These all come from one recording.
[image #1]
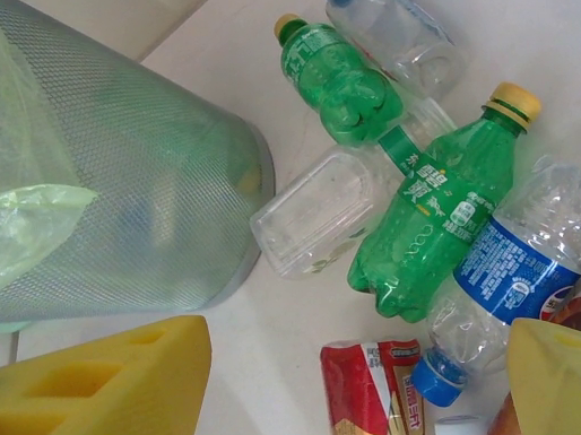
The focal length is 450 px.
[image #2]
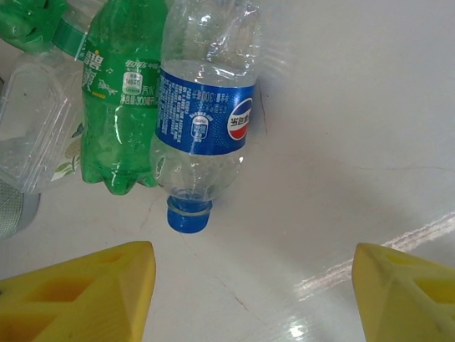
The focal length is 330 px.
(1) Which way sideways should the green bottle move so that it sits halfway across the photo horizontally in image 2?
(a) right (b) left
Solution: (a)
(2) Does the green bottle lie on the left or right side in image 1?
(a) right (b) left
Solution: (a)
